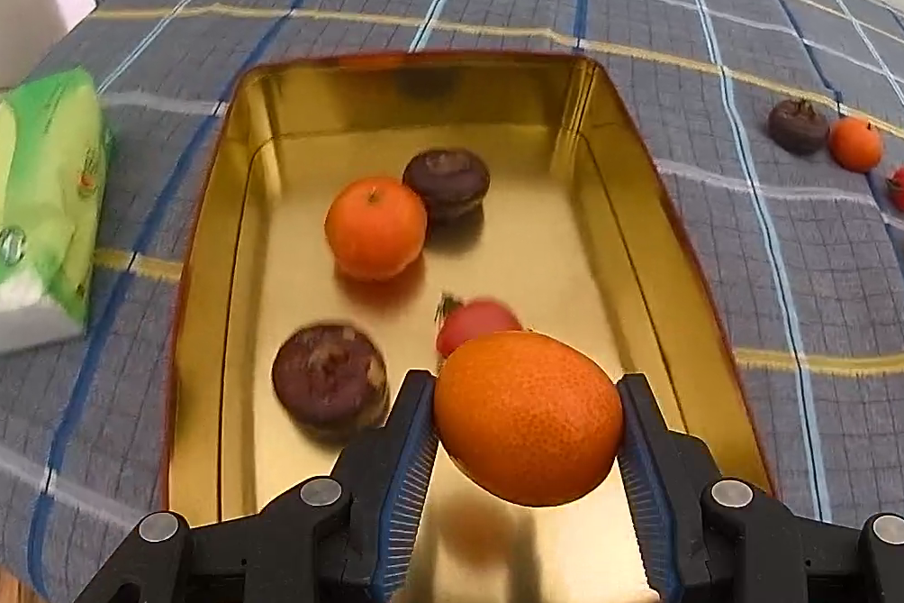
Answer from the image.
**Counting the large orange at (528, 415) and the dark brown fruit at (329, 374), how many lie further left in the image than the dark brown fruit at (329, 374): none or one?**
none

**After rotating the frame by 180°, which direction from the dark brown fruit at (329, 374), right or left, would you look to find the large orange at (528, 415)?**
left

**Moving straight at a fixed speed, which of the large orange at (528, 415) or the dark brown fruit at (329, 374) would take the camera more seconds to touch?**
the dark brown fruit

